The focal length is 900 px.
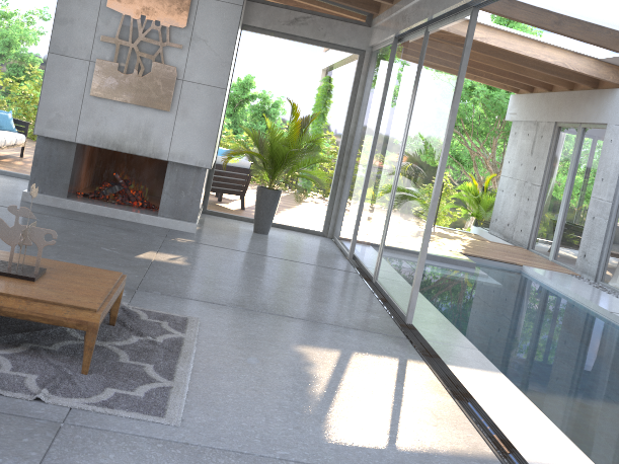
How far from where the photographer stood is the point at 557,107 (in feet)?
55.1

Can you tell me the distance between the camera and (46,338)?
513 centimetres

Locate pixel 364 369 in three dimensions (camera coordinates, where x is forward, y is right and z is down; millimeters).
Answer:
(5938, 359, 898)

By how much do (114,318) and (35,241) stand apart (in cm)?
84

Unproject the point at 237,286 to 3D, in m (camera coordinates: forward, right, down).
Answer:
(7.85, -0.63, 0.47)

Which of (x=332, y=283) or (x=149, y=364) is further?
(x=332, y=283)

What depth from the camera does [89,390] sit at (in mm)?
4428

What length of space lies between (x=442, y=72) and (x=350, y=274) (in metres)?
2.66

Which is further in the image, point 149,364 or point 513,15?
point 513,15

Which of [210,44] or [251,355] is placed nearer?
[251,355]

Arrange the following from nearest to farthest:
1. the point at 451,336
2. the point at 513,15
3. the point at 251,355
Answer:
the point at 251,355 < the point at 451,336 < the point at 513,15

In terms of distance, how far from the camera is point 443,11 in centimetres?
800

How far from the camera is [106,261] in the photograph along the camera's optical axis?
7741mm

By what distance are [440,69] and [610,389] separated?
10.5 ft

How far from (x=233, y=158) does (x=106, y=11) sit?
3.12 m

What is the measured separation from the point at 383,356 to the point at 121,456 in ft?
9.69

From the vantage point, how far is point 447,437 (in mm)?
4882

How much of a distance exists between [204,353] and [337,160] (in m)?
7.37

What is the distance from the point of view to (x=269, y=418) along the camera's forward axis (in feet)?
15.1

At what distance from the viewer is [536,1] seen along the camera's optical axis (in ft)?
33.6

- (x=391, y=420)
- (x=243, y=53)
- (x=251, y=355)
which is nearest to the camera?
(x=391, y=420)

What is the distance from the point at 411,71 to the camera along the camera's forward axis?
31.6ft

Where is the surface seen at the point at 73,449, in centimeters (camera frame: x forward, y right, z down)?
(373, -97, 89)
